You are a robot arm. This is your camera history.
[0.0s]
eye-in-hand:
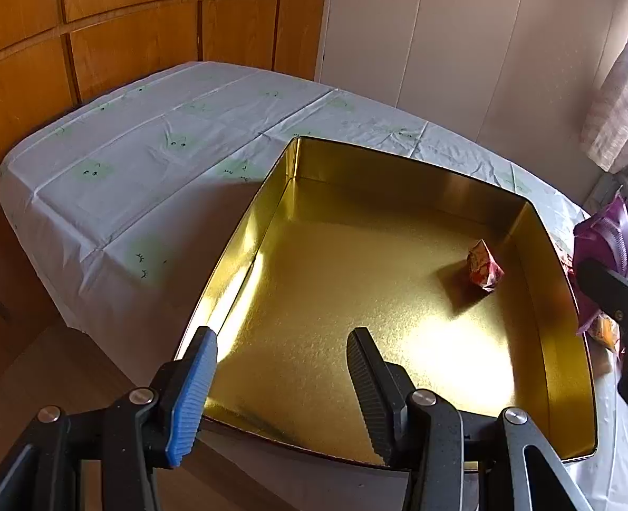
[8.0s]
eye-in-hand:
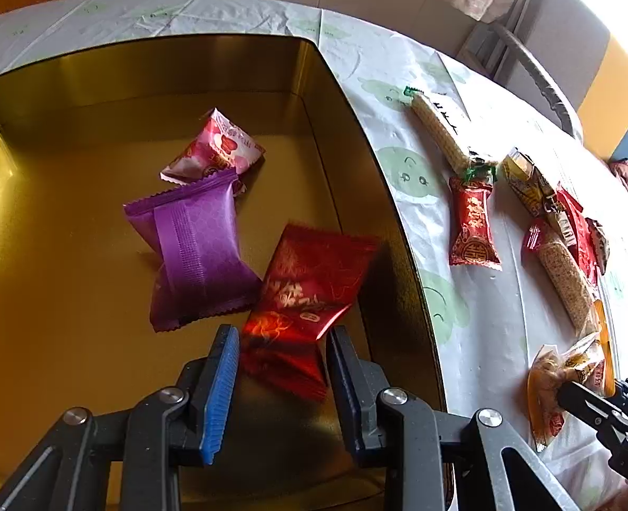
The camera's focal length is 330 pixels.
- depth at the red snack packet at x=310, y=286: 12 cm
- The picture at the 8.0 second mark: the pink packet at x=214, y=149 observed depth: 16 cm
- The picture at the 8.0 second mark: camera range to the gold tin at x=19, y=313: 12 cm
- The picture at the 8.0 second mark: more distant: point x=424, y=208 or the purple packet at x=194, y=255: Point x=424, y=208
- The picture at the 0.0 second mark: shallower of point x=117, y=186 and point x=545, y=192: Point x=117, y=186
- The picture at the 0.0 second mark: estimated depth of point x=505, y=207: 32 cm
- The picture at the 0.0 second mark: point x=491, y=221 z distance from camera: 34 cm
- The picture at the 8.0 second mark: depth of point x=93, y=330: 13 cm
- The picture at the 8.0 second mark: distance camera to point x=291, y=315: 12 cm
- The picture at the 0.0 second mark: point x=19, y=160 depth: 32 cm
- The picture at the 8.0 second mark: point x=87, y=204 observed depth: 15 cm
